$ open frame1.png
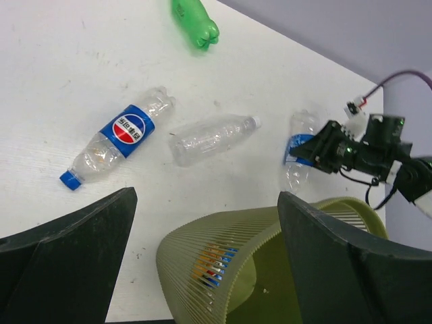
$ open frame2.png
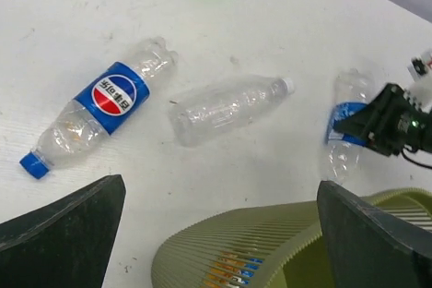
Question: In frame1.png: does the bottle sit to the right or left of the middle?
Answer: left

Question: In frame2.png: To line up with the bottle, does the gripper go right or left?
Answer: left

